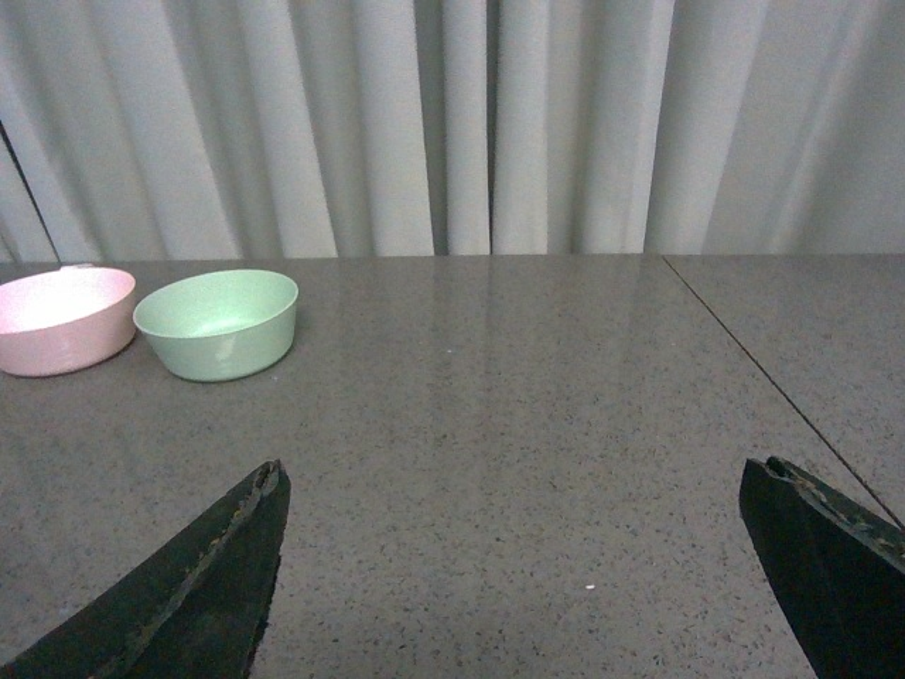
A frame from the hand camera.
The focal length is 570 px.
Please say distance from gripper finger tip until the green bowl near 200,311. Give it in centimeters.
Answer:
Something like 43.4 cm.
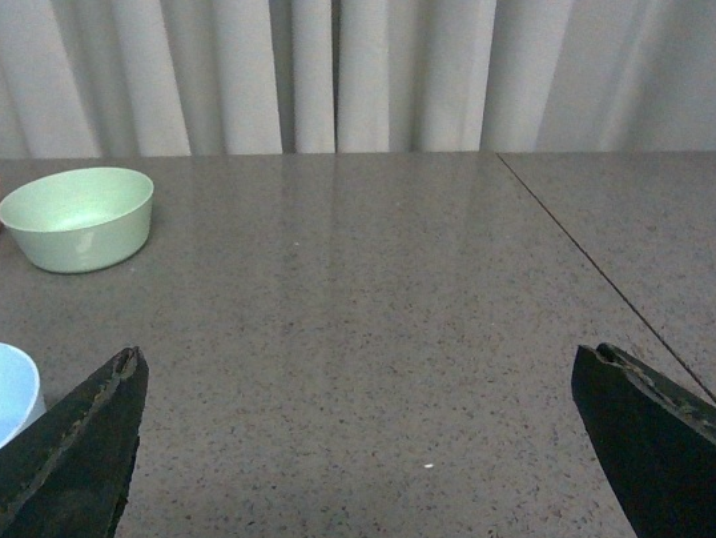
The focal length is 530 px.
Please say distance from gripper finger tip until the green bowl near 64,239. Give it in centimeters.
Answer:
Something like 33.1 cm.
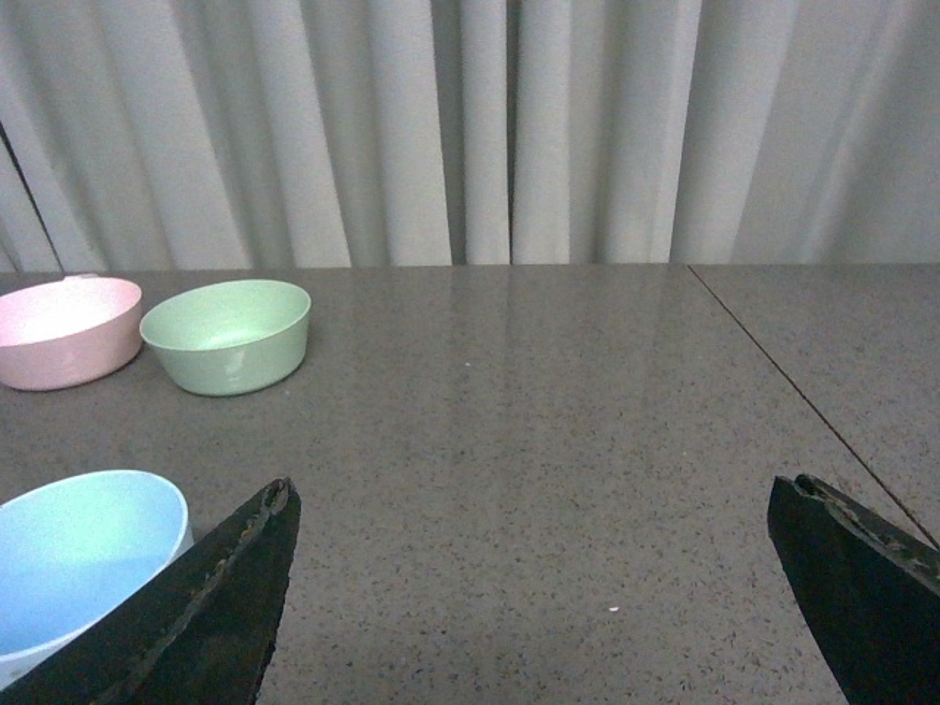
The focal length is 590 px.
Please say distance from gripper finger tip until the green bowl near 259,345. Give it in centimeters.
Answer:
Something like 32.7 cm.
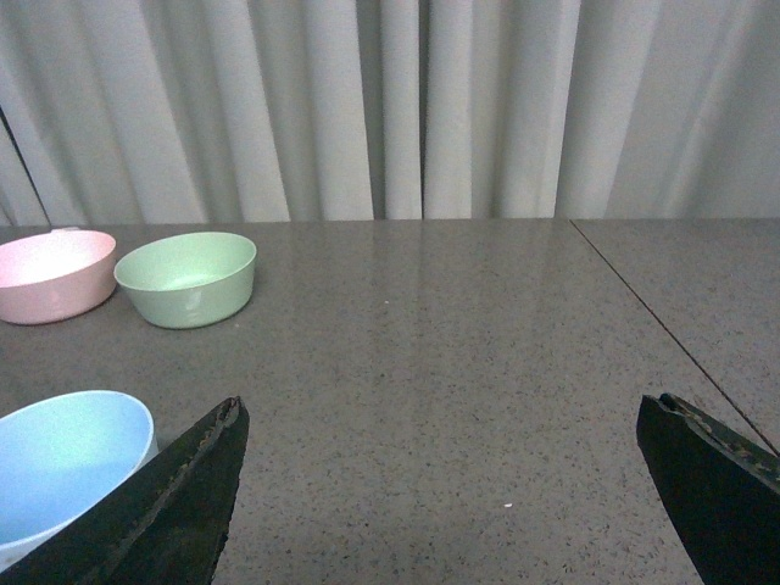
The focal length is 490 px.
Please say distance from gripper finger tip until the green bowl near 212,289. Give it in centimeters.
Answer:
Something like 32.8 cm.
